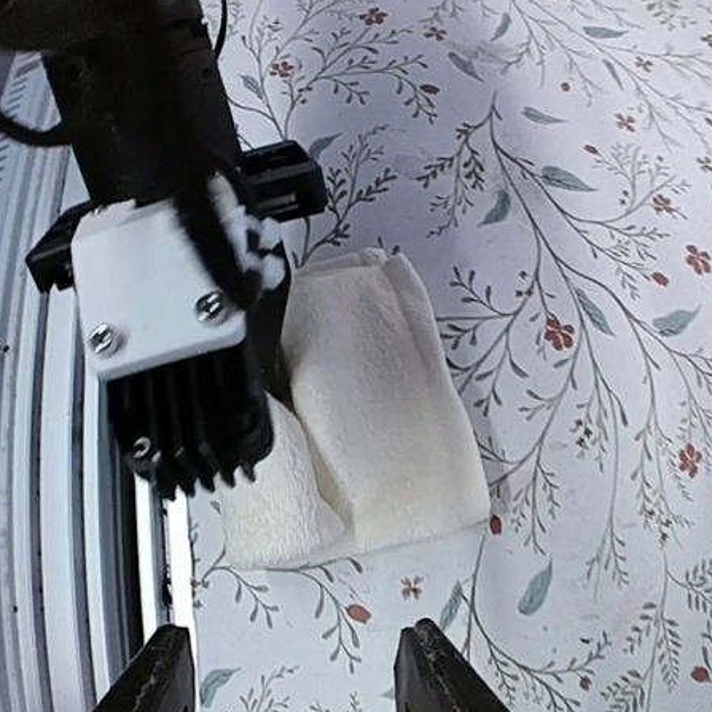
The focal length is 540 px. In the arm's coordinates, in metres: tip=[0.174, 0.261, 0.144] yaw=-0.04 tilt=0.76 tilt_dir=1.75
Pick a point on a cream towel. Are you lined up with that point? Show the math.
Cream towel: at (389, 422)
Spot straight below the gripper: (360, 579)
Offset right in the picture ≈ 0.016 m
Offset up in the picture ≈ 0.066 m
Picture right, in the arm's axes = (cos(yaw), sin(yaw)) = (cos(-0.04), sin(-0.04)) = (0.999, -0.040)
Picture up, in the arm's axes = (-sin(yaw), cos(yaw)) = (0.040, 0.999)
Move = offset right × picture right + offset up × picture up = 0.016 × (0.999, -0.040) + 0.066 × (0.040, 0.999) = (0.019, 0.065) m
Target = tip + move = (0.174, 0.261) + (0.019, 0.065) = (0.193, 0.326) m
Length of the move = √(0.019² + 0.065²) = 0.068 m
Lined up (within 0.02 m)? 0.068 ≥ 0.02, so no
